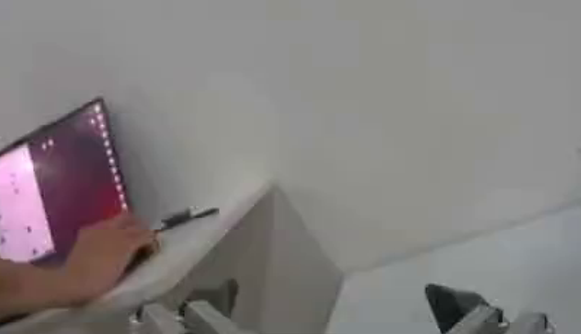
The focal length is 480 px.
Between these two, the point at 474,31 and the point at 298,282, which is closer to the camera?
the point at 474,31

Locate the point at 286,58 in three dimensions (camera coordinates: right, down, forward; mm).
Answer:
(-4, -162, 724)

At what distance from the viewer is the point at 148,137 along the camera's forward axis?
0.833 meters

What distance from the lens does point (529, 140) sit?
65.5 cm

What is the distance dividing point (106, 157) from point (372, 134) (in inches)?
17.60

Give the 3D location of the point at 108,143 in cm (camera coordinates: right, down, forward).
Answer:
(-30.5, -4.0, 82.2)

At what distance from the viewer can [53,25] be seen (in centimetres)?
82.7

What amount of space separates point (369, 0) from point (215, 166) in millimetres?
359

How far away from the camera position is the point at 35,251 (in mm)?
892

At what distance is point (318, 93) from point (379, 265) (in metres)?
0.292

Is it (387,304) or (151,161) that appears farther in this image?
(151,161)

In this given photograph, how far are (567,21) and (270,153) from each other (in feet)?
1.496

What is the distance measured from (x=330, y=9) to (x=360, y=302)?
42.4 centimetres

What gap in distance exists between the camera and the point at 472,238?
71.0 cm

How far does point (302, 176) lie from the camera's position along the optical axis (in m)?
0.771

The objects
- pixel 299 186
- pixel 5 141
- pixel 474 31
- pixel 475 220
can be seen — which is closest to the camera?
pixel 474 31

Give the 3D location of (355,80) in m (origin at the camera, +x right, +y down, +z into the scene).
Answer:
(0.096, -0.127, 0.704)

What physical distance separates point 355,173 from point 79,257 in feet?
1.317

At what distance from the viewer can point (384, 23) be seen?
67.0cm

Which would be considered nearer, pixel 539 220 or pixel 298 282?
pixel 539 220

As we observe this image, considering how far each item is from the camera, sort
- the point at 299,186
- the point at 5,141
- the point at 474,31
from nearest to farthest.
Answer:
1. the point at 474,31
2. the point at 299,186
3. the point at 5,141

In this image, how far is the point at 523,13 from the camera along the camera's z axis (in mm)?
615

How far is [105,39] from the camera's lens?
0.806 m
